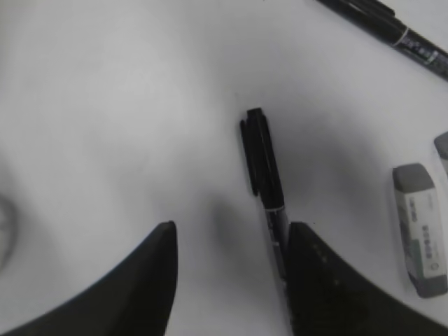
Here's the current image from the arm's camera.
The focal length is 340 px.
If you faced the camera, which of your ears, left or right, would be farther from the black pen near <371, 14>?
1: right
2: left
1

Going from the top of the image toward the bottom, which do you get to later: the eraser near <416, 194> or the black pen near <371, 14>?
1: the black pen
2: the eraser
2

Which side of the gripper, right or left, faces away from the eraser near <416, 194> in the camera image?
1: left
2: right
1

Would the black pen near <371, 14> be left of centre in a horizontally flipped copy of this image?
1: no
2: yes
2

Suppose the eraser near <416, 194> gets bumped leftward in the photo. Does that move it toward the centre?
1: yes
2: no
1

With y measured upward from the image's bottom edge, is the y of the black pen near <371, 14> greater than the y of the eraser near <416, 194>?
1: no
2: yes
2

